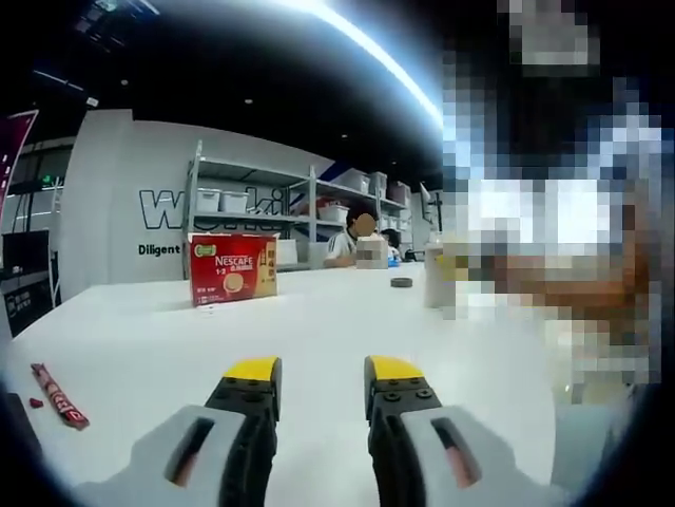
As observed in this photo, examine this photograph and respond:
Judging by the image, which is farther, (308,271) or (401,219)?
(401,219)

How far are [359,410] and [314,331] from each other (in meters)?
0.209

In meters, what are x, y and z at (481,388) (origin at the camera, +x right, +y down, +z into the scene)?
(0.146, 0.126, 0.148)

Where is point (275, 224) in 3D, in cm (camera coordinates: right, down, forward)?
(-74.6, -44.1, 302.7)

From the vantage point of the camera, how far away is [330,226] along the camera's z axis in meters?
3.426

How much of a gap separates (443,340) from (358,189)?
12.012ft

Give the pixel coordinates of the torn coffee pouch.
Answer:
(58,394)

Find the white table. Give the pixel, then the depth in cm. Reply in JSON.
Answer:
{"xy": [316, 327], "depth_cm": 37.4}

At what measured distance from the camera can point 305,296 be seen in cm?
63.8

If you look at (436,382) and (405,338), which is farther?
(405,338)

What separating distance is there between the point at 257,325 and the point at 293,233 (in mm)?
3032

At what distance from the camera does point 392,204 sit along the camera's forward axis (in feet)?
14.227

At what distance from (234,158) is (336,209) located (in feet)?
5.399

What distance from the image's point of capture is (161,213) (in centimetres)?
200.7

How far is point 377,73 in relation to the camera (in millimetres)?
1762

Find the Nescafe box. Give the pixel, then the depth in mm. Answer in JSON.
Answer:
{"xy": [233, 268], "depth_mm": 536}

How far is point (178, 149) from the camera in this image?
81.37 inches

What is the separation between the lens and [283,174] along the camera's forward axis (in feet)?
8.574

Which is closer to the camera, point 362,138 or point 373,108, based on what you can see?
point 373,108

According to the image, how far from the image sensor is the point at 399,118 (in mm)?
2650
